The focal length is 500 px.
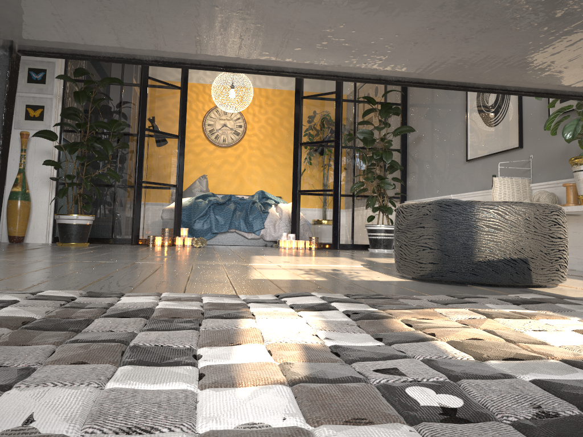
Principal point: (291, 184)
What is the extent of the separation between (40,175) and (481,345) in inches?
211

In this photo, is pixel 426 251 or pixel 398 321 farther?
pixel 426 251

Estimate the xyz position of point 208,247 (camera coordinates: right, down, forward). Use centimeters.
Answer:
(-88, 67, 537)

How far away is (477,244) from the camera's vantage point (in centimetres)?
194

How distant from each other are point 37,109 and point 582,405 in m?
5.73

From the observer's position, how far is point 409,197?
19.8 feet

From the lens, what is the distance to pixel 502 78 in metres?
0.83

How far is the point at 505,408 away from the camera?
53cm

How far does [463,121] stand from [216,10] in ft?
15.0

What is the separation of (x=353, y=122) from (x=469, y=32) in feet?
18.0

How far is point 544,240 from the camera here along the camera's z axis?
6.40 ft

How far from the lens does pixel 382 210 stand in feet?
19.2

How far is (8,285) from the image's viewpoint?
1585mm

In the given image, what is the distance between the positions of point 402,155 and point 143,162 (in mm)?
3029

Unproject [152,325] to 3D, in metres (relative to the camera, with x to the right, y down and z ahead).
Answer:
(-0.25, 0.25, 0.90)

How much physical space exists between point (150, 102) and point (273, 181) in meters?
3.52

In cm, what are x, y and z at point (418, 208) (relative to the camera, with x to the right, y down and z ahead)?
(54, 10, 212)

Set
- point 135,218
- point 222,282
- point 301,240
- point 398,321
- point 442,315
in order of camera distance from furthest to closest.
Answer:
point 301,240
point 135,218
point 222,282
point 442,315
point 398,321

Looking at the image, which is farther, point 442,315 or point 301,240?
point 301,240

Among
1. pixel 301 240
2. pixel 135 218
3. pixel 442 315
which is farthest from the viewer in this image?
pixel 301 240

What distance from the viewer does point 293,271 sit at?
249cm

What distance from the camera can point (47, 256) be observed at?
302 cm

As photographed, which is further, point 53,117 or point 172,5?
point 53,117
